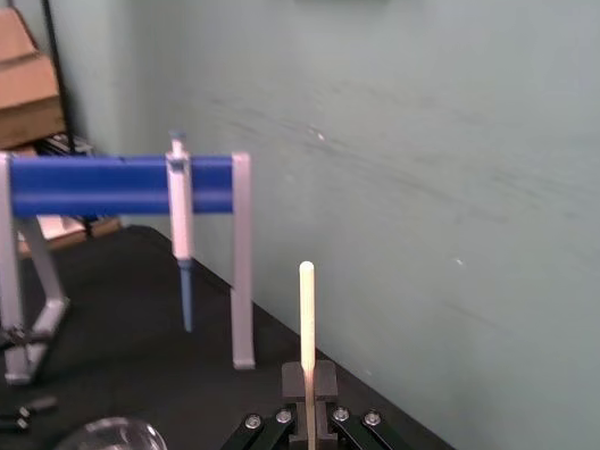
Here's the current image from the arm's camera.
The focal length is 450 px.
Need the farther of point (503, 116) and point (74, 203) from the camera. That's point (503, 116).
Depth ordering question: point (144, 74) in front of point (196, 17) relative to the camera? Nope
Is point (5, 424) or is point (315, 66) the farther one from the camera? Point (315, 66) sits farther back.
Point (77, 441) — depth? It's roughly 36.7 centimetres from the lens.
How far is it from point (5, 424) over to point (144, 74)? The distance is about 110.2 centimetres.
